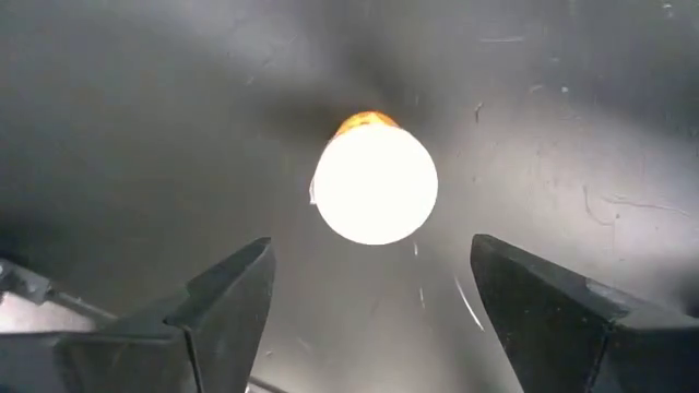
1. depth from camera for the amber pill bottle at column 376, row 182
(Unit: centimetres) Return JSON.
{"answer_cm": 12.6}
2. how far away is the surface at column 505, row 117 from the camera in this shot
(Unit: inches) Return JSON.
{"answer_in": 7.1}
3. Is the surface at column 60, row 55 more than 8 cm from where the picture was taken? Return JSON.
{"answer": true}
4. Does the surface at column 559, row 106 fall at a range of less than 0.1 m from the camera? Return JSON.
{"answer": false}
